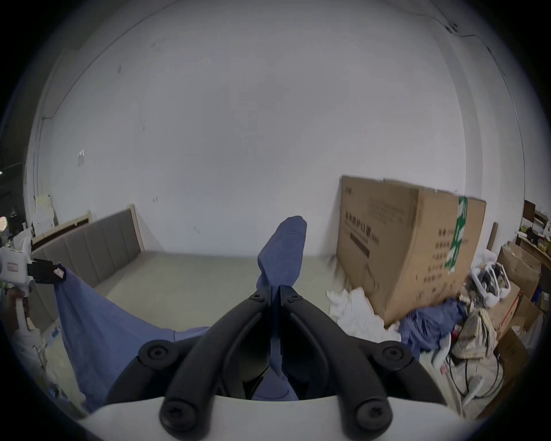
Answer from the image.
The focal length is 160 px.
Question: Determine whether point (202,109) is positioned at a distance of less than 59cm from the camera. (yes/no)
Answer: No.

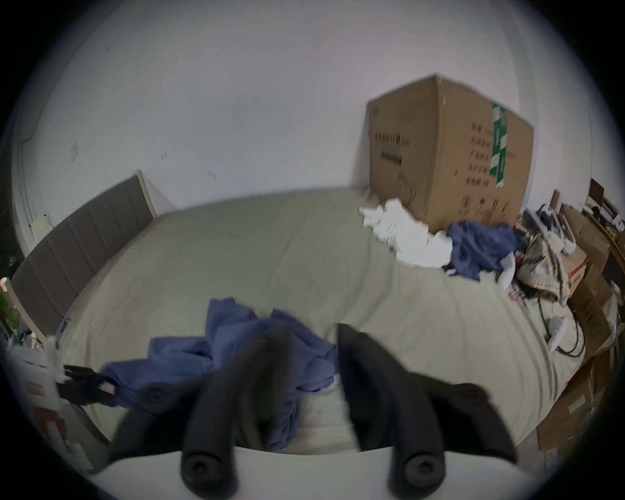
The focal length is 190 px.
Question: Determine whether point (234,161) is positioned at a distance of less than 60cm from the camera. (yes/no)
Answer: No.

